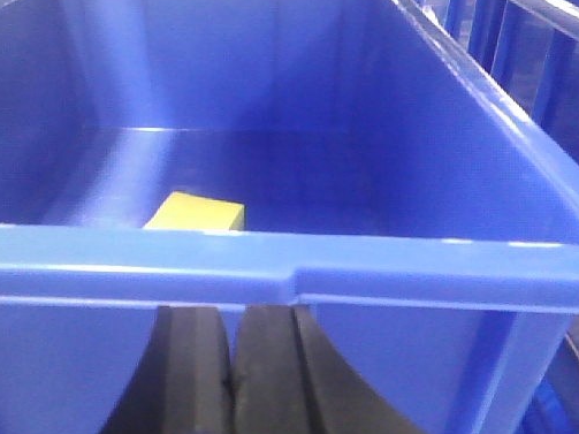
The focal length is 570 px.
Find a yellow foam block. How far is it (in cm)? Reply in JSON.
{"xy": [198, 212], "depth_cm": 39.9}
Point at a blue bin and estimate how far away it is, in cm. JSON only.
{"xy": [233, 266], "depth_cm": 17.7}
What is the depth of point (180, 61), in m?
0.620
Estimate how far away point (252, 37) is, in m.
0.604
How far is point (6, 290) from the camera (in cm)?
18.1
